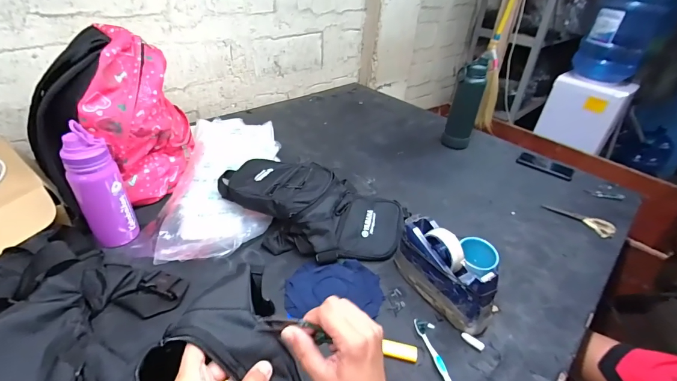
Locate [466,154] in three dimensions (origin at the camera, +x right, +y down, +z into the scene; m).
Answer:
(0.429, -0.120, 1.122)

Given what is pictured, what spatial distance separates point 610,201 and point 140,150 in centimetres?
120.9

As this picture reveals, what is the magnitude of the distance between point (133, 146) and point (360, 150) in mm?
627

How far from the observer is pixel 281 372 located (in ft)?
1.031

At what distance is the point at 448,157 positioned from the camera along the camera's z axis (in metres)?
1.089

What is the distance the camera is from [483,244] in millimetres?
655

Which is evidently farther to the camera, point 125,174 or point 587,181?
point 587,181

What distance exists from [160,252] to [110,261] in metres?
0.089

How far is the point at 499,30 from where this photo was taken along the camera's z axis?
5.555 ft

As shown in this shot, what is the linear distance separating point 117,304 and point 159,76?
17.23 inches

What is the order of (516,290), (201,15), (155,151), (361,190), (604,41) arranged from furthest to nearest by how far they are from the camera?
(604,41) → (201,15) → (361,190) → (155,151) → (516,290)

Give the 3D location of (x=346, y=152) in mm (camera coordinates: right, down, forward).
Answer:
(25, -119, 1066)

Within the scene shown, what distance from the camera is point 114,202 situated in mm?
663

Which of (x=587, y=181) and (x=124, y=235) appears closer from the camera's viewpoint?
(x=124, y=235)

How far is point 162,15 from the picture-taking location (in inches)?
39.83

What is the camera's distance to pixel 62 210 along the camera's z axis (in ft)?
2.263

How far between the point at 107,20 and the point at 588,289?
135.1 cm

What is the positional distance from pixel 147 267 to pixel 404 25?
1.516 meters

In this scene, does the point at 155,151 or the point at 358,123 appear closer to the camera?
the point at 155,151

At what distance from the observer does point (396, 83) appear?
1750 mm

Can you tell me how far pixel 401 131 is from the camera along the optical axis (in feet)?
3.971

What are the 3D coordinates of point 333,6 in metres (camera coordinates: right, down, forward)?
(-0.017, -0.757, 1.376)

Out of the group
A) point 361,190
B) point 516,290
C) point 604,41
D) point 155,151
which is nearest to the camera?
point 516,290
